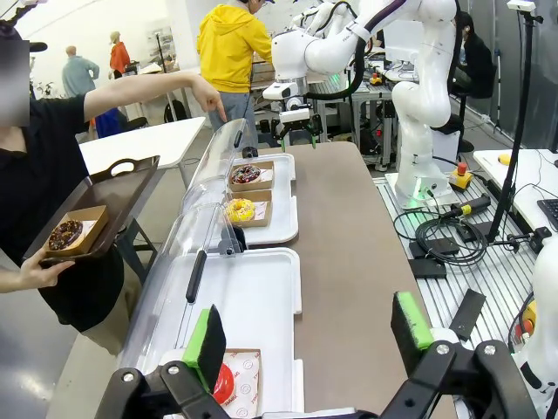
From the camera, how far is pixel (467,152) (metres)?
Estimated at 2.833 m.
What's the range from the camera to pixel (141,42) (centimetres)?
I'd estimate 405.0 cm.
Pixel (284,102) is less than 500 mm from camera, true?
No.
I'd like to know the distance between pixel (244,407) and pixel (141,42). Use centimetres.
Looks like 508.9 cm.
